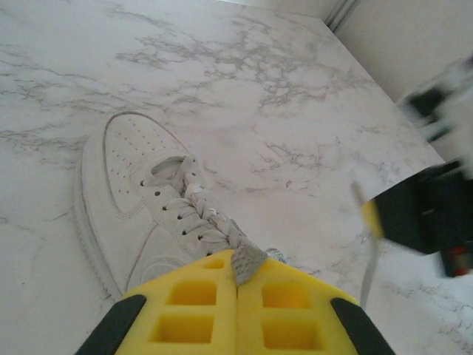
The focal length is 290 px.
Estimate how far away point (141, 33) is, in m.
0.40
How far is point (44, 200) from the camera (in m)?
0.23
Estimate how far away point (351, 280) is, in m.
0.31
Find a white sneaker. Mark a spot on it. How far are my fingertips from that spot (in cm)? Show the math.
Where the fingertips would meet: at (238, 266), depth ≈ 9.5 cm
White sneaker: at (148, 218), depth ≈ 19.3 cm
Forward = object depth − fingertip depth = 19.3 − 9.5 = 9.8 cm
Right of the fingertips ≈ -5.9 cm
Down from the fingertips ≈ -0.2 cm
Total distance = √(forward² + right² + down²) = √(9.8² + (-5.9)² + (-0.2)²) = 11.4 cm
